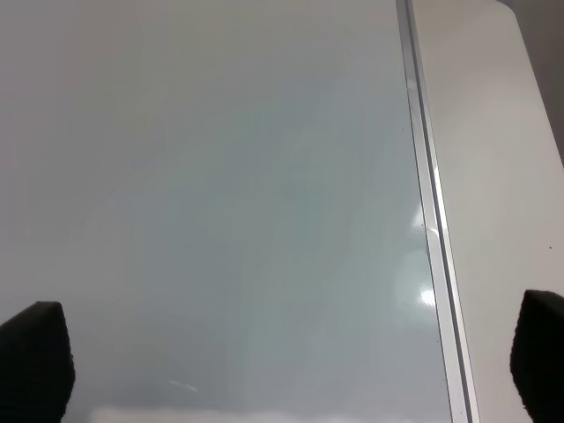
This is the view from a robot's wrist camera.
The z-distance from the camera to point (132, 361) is 37 centimeters.
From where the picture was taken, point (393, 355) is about 39 centimeters away.
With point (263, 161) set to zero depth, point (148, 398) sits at -12 centimeters.
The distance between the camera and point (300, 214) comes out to 45 centimeters.
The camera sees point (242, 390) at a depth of 36 centimeters.
